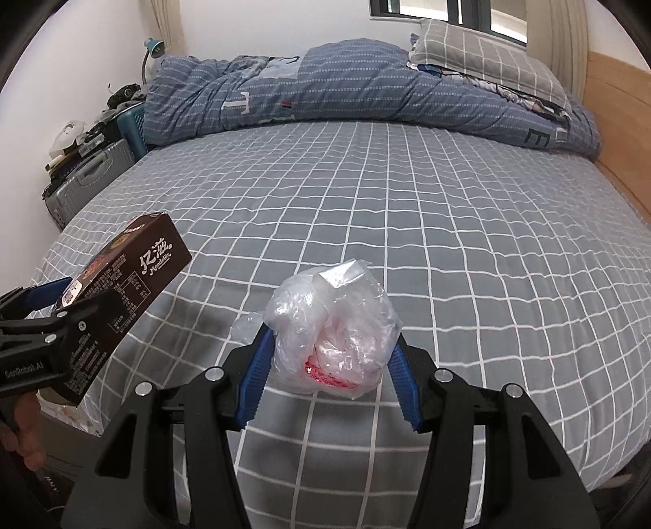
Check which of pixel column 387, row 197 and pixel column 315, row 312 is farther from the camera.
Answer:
Pixel column 387, row 197 sits farther back.
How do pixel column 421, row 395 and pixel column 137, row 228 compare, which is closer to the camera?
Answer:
Closer: pixel column 421, row 395
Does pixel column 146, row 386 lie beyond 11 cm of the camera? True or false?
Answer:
False.
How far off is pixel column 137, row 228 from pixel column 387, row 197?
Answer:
34.6 cm or so.
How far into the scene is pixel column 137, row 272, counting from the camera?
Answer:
I'd estimate 12.6 cm.
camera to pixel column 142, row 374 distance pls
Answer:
I'd estimate 18.8 cm.
